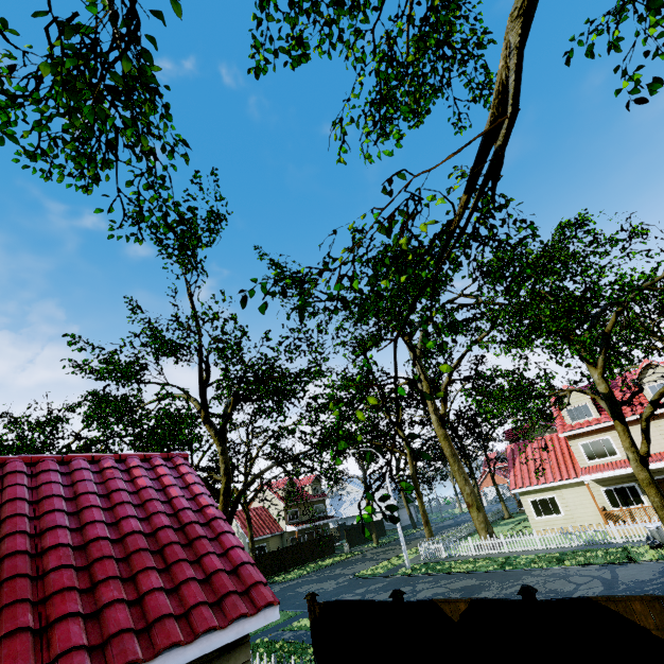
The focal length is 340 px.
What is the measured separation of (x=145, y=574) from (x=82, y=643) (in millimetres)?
1226

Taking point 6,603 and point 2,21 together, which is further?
point 2,21

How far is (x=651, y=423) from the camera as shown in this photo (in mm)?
22258

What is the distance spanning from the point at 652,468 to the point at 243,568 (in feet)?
83.2

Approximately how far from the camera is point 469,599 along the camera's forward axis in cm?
725

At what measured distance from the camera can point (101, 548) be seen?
5.60 metres

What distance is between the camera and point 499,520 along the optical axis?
39.7 m

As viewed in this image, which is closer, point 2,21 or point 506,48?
point 506,48

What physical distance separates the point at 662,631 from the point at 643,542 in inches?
746

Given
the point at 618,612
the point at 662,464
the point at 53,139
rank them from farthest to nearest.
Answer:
the point at 662,464
the point at 53,139
the point at 618,612

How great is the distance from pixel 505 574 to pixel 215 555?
19078 millimetres

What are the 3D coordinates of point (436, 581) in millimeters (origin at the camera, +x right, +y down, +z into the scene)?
(6098, 14602, 20005)

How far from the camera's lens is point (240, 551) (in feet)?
22.1

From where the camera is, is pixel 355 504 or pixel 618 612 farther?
pixel 355 504

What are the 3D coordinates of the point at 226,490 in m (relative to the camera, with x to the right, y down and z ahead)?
(-3.66, 5.49, 11.80)

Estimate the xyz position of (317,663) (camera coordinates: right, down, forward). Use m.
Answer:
(-0.39, 8.88, 9.18)

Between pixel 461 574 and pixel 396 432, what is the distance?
2314 cm

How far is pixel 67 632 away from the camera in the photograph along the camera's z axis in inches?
170

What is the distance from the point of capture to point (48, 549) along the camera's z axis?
5294mm

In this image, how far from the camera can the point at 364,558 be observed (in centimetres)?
3366

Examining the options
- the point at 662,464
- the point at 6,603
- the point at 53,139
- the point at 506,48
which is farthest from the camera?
the point at 662,464

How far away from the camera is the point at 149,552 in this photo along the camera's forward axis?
19.6 ft

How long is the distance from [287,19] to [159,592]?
330 inches
